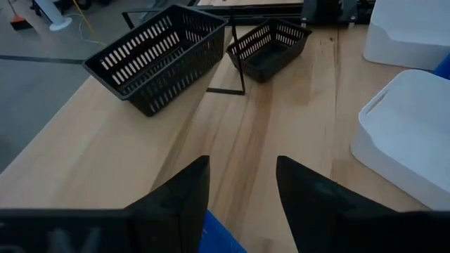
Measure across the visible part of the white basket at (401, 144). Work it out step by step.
True size: about 16.1 cm
Edges: (400, 73), (400, 187)
Apparent size = 187 - 73 = 114 px
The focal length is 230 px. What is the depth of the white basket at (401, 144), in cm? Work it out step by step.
Distance from the camera = focal length * true size / apparent size = 230 * 16.1 / 114 = 32.5 cm
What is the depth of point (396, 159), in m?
0.283
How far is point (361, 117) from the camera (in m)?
0.300
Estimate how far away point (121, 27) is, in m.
2.564
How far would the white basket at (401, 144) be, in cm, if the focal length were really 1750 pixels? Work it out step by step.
Distance from the camera = focal length * true size / apparent size = 1750 * 16.1 / 114 = 247.1 cm
